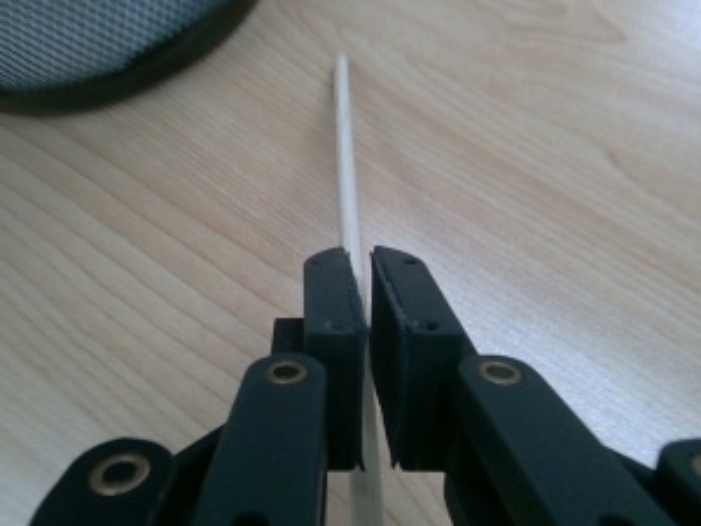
<question>Locate the thin pale wooden stick with one point.</question>
<answer>344,157</answer>
<question>depth from camera for the surface at 543,220</question>
<answer>18.3 centimetres</answer>
